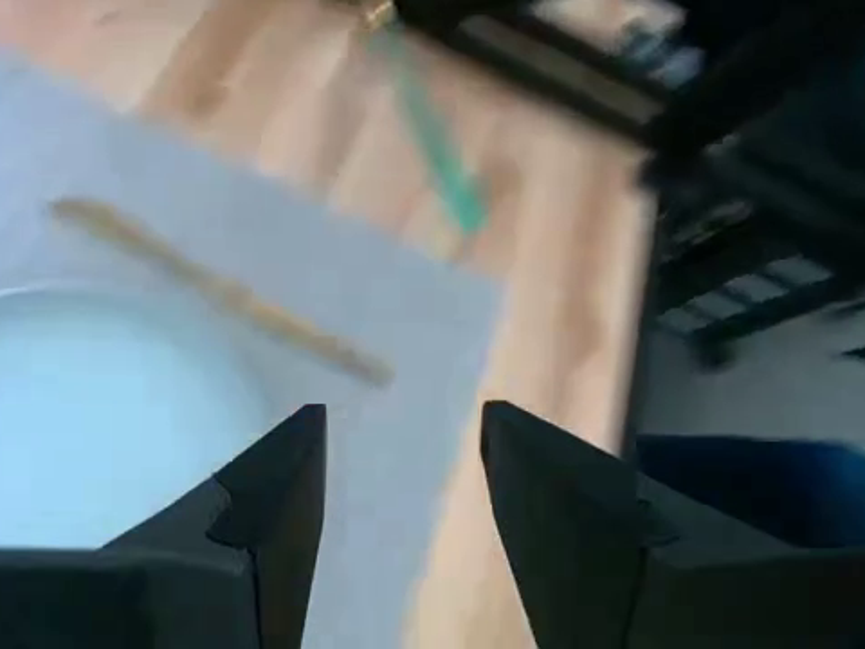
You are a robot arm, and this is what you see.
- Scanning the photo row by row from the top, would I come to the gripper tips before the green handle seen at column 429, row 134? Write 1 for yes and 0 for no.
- 0.
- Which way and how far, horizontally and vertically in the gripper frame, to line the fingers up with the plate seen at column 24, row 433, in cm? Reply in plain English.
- The in-plane displacement from the gripper axis to the plate seen at column 24, row 433 amounts to 16.9 cm to the left and 8.7 cm down.
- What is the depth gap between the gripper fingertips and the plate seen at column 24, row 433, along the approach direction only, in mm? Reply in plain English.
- For the fingertips to be even with the plate seen at column 24, row 433, the arm must advance 149 mm.
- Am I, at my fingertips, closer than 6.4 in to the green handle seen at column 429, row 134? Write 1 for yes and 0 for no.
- 0
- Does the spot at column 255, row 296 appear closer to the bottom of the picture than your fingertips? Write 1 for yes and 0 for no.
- 0.
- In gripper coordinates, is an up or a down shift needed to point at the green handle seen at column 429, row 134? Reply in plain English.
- To aim directly at the green handle seen at column 429, row 134, the end effector must shift, in its own frame, up.
